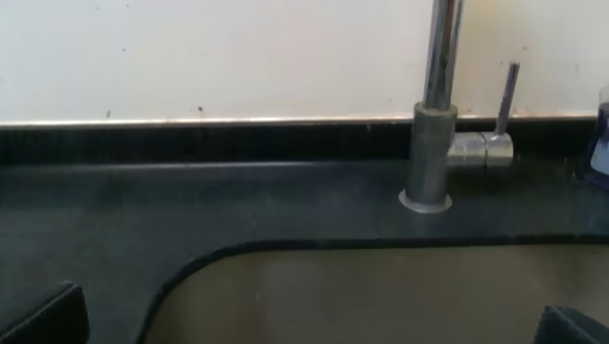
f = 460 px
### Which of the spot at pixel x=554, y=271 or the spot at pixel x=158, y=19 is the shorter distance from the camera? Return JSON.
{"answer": "spot at pixel x=554, y=271"}

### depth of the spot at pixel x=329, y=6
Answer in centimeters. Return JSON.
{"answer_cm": 46.2}

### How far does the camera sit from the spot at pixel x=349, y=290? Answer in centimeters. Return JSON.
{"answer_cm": 40.4}

